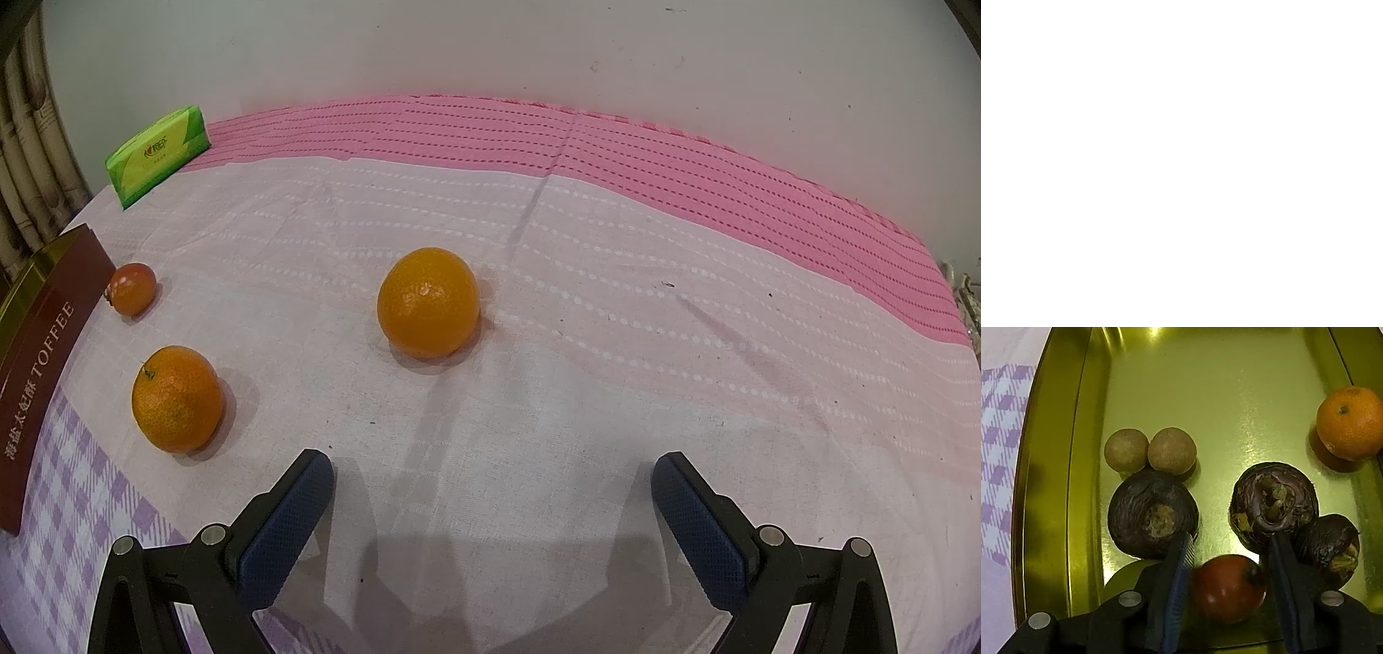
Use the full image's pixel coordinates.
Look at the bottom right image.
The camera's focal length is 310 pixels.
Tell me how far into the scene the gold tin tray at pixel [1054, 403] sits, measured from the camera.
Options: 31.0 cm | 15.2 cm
15.2 cm
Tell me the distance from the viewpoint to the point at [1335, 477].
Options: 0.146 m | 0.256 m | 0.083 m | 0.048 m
0.146 m
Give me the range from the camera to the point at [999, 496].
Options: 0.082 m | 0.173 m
0.173 m
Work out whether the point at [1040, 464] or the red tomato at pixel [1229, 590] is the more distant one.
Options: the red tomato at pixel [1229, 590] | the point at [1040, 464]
the point at [1040, 464]
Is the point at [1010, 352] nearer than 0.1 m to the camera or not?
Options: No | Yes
No
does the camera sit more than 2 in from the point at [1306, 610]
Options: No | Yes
Yes
